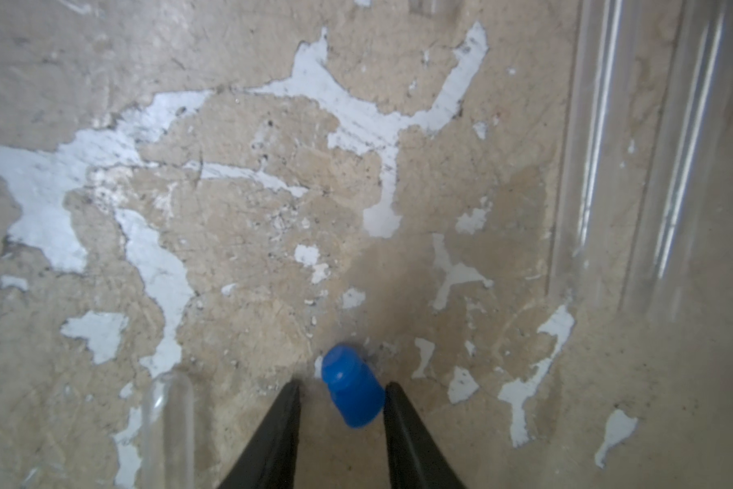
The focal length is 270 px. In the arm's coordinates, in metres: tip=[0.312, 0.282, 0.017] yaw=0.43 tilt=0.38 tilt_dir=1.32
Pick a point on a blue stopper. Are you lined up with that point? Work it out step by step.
Blue stopper: pixel (356, 391)
Going straight down, the gripper lands at: (342, 399)
Gap right in the picture ≈ 0.002 m
Gap up in the picture ≈ 0.010 m
Picture right, in the arm's axes = (cos(yaw), sin(yaw)) = (cos(0.43), sin(0.43)) = (0.909, 0.417)
Picture up, in the arm's axes = (-sin(yaw), cos(yaw)) = (-0.417, 0.909)
Move = gap right · picture right + gap up · picture up = 0.002 · (0.909, 0.417) + 0.010 · (-0.417, 0.909) = (-0.002, 0.010) m
Target = tip + move = (0.312, 0.282) + (-0.002, 0.010) = (0.310, 0.292) m
Distance to move = √((-0.002)² + 0.010²) = 0.010 m
Lined up (within 0.02 m)? 0.010 < 0.02, so yes
